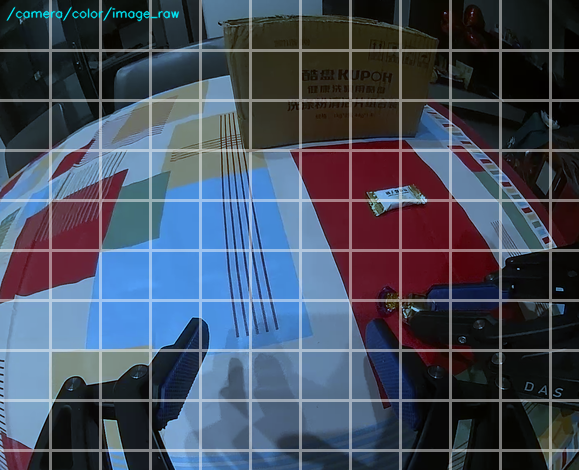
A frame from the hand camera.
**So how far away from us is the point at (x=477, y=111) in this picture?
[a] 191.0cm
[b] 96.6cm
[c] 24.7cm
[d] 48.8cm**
a

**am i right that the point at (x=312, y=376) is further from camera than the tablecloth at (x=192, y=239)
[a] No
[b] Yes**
a

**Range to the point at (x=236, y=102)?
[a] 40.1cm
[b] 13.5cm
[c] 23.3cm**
c

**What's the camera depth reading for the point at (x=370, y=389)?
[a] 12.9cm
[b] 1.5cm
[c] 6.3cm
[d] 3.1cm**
a

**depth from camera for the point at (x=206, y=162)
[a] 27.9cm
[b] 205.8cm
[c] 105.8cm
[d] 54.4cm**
a

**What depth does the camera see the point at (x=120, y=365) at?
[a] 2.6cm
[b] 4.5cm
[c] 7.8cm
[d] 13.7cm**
d

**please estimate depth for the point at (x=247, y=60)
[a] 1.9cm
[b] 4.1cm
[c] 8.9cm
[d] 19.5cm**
d

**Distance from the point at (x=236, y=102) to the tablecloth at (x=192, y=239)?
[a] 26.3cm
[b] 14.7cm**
b

